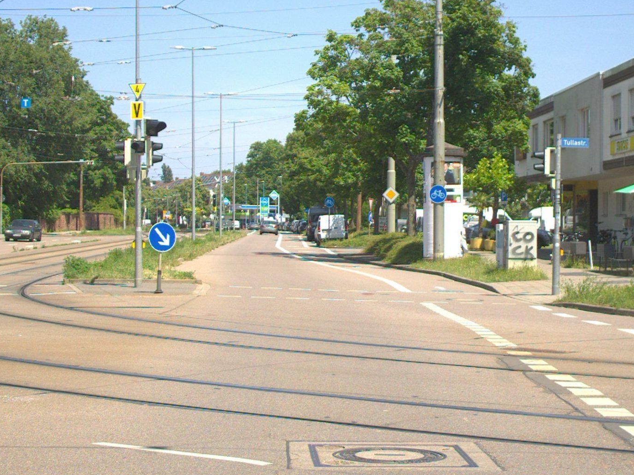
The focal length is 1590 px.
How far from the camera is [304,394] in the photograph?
44.5ft

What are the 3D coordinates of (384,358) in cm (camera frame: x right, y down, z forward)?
(73, 130, 1711)

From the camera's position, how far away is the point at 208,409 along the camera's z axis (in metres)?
12.3

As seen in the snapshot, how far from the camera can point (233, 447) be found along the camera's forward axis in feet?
33.1

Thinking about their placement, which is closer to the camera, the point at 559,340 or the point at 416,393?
the point at 416,393

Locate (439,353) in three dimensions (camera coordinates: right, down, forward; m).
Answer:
(1.39, 1.31, 18.05)

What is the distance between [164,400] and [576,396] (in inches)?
138

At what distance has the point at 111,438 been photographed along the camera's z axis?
10.5m

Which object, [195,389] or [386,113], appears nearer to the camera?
[195,389]

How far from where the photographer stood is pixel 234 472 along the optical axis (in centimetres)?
909

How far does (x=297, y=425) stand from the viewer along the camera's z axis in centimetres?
1140

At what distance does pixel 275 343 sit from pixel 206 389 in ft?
17.9

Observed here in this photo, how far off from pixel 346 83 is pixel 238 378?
51.0 meters

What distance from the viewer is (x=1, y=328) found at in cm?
2077

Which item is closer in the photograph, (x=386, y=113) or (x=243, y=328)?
(x=243, y=328)

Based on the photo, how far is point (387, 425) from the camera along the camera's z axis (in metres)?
11.7

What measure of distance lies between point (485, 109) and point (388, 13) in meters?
5.37

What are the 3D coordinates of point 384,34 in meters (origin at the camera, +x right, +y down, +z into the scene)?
(2.79, -8.34, 65.70)

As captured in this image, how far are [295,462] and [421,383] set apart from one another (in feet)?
15.8

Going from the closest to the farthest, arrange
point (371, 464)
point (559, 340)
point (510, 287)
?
point (371, 464) → point (559, 340) → point (510, 287)

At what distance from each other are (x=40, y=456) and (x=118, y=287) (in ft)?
76.6

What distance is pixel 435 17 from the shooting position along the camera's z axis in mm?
58522

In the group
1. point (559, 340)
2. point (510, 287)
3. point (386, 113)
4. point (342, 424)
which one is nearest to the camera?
point (342, 424)
